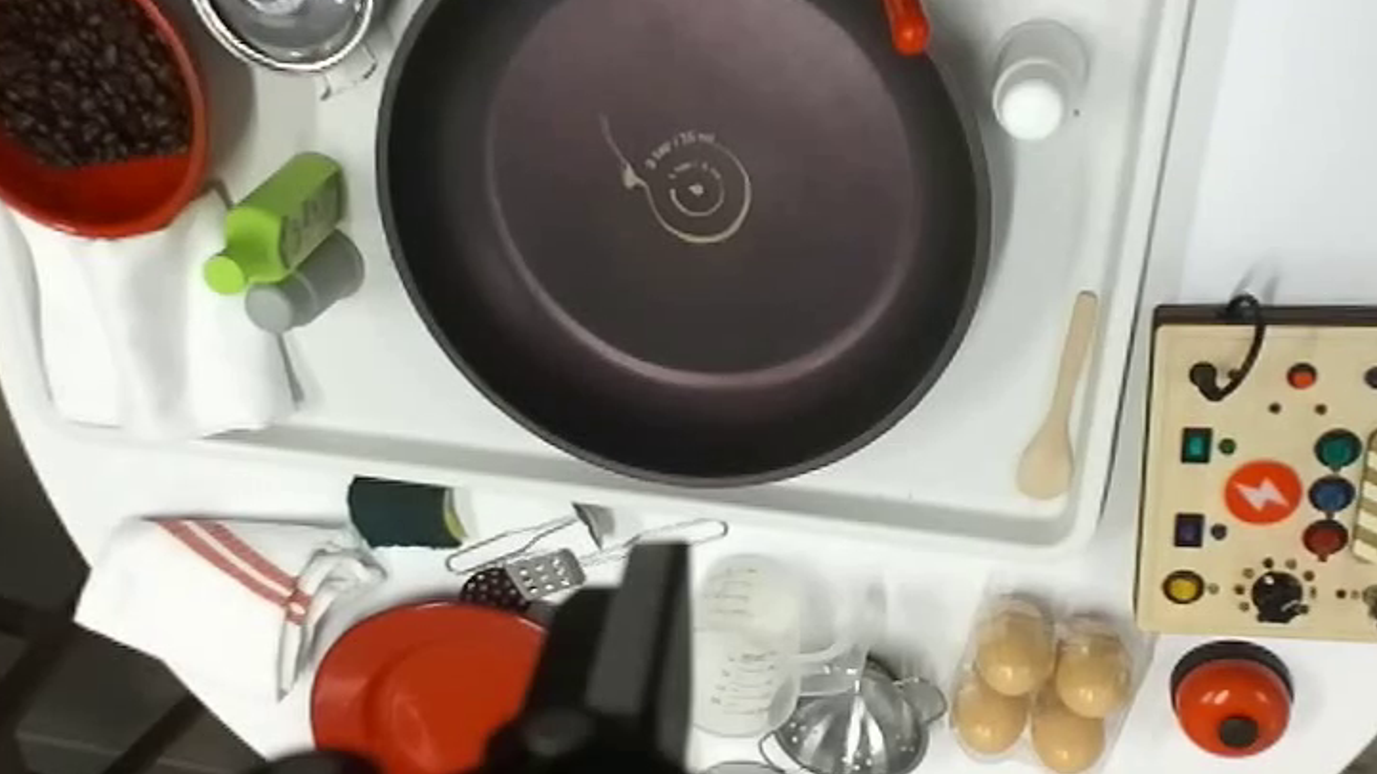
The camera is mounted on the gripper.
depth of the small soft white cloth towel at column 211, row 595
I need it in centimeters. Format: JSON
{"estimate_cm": 89.8}
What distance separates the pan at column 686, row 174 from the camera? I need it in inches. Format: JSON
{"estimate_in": 29.1}
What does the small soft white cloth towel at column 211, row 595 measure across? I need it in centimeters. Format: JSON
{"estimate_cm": 11.6}
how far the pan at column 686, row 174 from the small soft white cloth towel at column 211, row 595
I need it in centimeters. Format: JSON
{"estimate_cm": 42.9}
